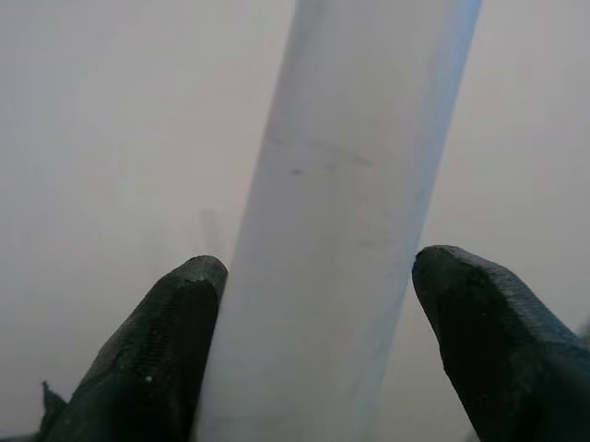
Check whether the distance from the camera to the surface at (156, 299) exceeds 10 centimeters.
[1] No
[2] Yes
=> [1] No
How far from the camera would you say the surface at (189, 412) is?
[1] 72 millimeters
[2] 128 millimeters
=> [1] 72 millimeters
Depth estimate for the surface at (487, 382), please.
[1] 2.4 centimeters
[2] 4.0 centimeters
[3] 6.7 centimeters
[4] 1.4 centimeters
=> [3] 6.7 centimeters
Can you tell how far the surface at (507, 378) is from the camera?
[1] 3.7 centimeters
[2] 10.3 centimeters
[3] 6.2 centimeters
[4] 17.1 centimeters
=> [3] 6.2 centimeters
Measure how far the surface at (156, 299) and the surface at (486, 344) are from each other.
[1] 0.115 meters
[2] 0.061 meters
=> [2] 0.061 meters
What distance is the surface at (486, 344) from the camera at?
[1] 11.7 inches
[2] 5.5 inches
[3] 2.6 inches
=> [3] 2.6 inches
